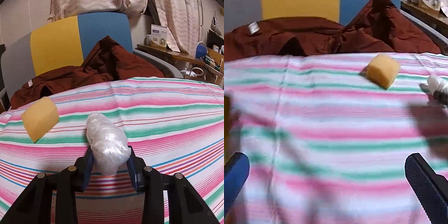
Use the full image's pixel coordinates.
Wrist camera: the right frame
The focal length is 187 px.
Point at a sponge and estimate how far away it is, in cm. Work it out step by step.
Location: (382, 71)
Edge pixels: (369, 61), (395, 79)
Size in the image = √((395 − 369)² + (79 − 61)²) = 32 px
Real size ≈ 6.2 cm
Depth = focal length × real size ÷ size in the image = 187 × 6.2 ÷ 32 = 36.2 cm
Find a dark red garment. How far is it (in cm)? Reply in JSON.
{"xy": [327, 35], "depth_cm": 84.6}
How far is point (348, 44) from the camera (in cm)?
64.9
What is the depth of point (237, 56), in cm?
70.9
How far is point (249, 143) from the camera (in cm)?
23.0
